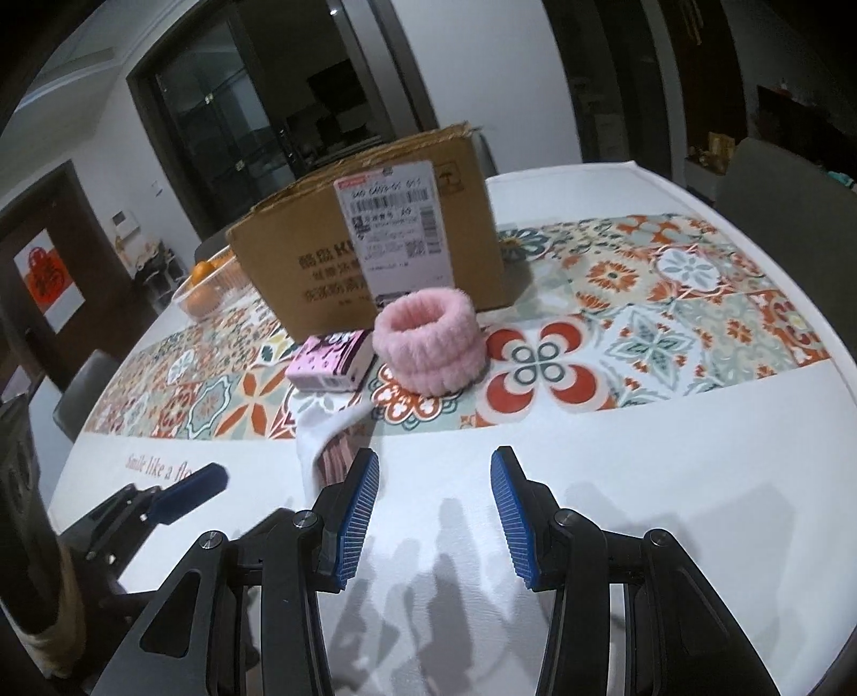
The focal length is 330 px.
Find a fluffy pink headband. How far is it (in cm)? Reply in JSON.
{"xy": [426, 343], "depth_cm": 20.8}
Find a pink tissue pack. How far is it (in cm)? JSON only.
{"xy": [330, 364], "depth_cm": 25.6}
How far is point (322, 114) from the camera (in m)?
2.74
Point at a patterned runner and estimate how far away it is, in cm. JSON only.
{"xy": [670, 322], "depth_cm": 21.4}
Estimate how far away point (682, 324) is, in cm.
20.9
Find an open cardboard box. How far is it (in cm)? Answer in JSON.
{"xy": [322, 257], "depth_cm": 25.8}
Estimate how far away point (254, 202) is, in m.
1.54
